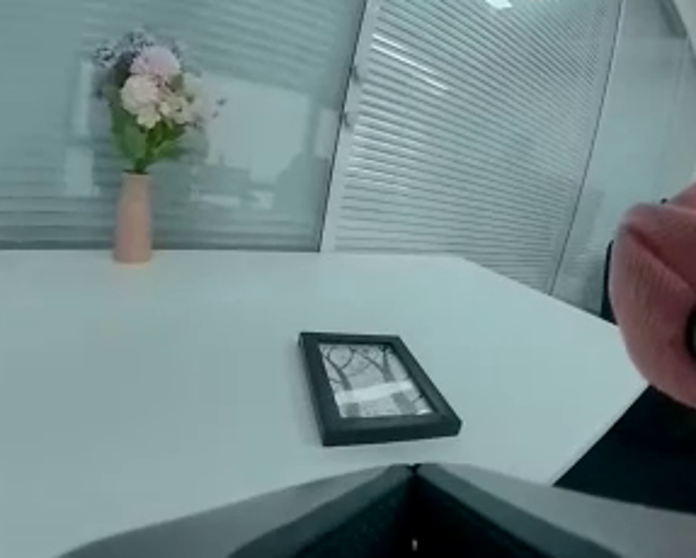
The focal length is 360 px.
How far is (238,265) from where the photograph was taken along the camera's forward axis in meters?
0.57

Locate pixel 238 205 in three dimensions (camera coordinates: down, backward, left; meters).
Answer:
(-0.132, -0.650, 0.198)

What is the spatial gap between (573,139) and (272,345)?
49.06 inches

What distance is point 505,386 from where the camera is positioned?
0.36 m

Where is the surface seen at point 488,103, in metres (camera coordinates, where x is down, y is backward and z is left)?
(-0.455, -0.835, -0.352)

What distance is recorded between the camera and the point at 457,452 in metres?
0.26

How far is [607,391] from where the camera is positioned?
372 mm

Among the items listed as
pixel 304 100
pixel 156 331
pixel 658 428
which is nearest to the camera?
pixel 156 331

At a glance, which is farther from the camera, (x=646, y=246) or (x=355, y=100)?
(x=355, y=100)

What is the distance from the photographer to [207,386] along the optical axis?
286 mm

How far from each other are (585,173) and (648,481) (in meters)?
1.09

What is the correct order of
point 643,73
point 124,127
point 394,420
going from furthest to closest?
point 643,73
point 124,127
point 394,420

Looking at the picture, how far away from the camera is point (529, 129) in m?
0.95

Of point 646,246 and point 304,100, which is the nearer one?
point 646,246

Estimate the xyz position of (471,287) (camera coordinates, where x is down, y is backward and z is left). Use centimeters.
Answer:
(1.7, -68.3, -24.0)

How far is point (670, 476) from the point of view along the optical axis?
27.18 inches

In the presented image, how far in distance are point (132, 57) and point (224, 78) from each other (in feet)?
0.65

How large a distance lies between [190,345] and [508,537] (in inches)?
12.89

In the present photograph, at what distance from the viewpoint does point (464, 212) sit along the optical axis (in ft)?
3.05

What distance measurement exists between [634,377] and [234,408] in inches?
20.20

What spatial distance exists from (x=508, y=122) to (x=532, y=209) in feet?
1.07

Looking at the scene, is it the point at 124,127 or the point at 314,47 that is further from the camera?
the point at 314,47

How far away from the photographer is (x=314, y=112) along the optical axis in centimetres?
65.1
